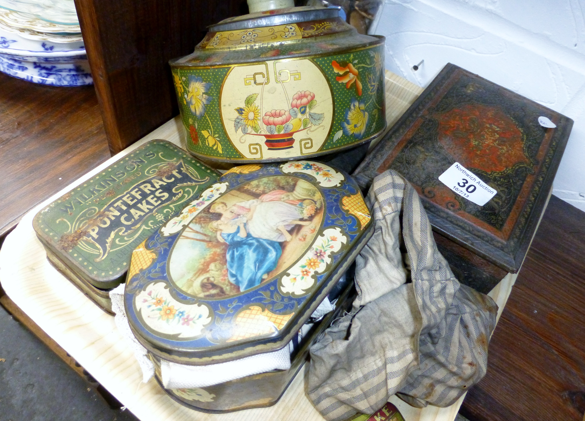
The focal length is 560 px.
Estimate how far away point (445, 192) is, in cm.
49.6
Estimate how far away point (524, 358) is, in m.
0.54
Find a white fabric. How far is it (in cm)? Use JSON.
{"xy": [206, 372], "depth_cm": 38.1}
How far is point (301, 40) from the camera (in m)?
0.47
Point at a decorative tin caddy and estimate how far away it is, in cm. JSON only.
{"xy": [245, 275], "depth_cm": 40.0}
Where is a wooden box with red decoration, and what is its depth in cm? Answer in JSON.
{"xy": [476, 170], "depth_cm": 51.8}
